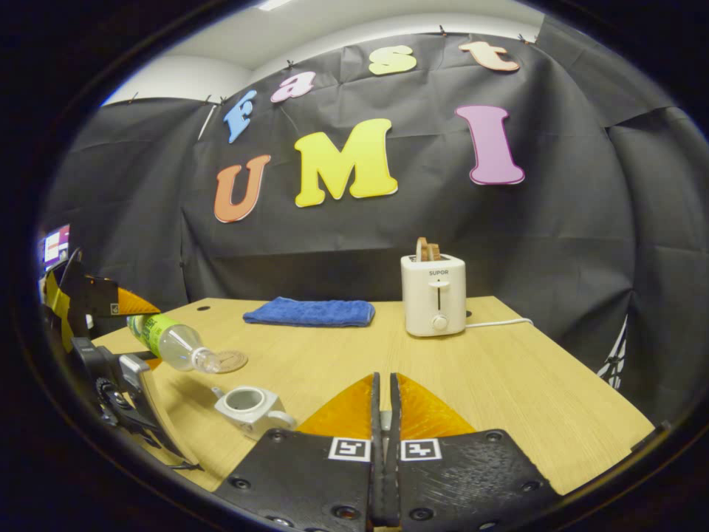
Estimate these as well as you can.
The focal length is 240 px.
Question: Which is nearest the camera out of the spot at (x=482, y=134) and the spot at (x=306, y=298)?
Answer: the spot at (x=482, y=134)

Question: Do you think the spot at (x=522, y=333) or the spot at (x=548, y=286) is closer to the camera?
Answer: the spot at (x=522, y=333)

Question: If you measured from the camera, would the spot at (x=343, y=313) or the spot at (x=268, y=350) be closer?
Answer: the spot at (x=268, y=350)

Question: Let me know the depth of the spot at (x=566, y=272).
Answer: 45.5 cm

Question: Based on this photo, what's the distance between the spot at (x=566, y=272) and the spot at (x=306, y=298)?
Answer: 81.4 cm

